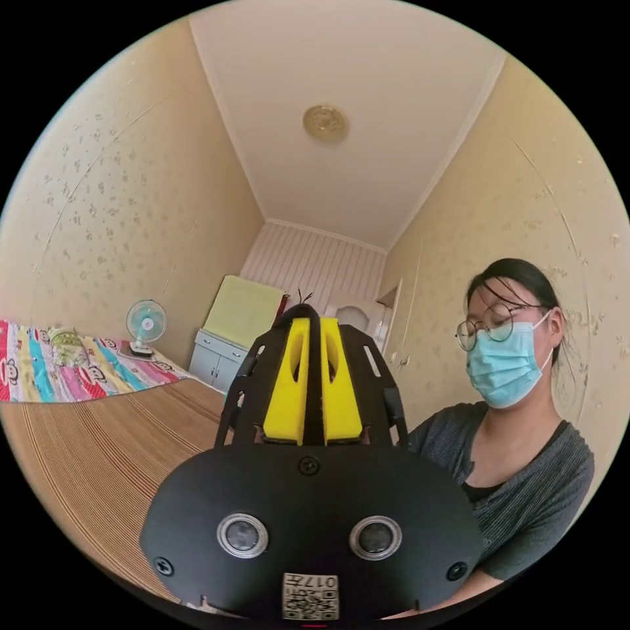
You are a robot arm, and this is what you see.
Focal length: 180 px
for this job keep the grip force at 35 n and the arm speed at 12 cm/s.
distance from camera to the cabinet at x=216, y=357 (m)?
About 2.32 m

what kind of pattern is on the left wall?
small scattered floral-like motifs

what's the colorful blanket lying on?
it's lying on the bed, at the far end of the brown striped mat.

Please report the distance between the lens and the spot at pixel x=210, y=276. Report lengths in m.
About 2.29 m

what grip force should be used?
35 n

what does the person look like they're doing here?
holding or handling the gripper device

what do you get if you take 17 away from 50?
taking 17 away from 50 leaves 33.

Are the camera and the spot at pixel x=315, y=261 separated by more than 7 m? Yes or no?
No

